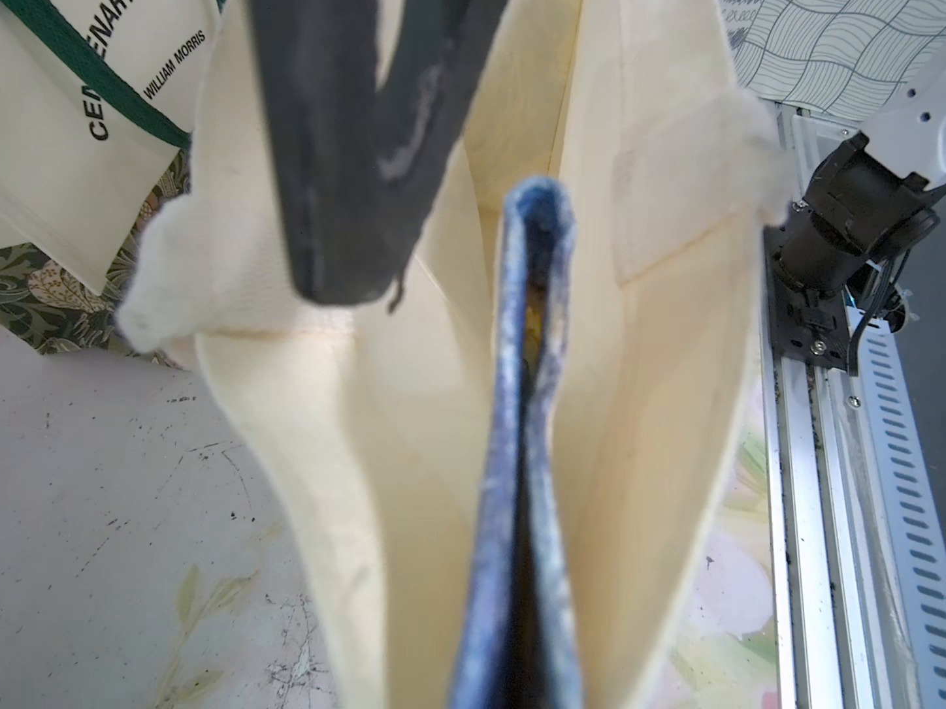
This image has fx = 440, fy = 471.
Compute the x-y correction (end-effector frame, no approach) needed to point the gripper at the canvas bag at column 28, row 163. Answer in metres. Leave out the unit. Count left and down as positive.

0.249, -0.047

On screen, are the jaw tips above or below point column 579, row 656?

above

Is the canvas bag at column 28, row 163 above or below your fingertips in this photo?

above

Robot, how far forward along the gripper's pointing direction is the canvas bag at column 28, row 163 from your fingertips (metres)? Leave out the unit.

0.170

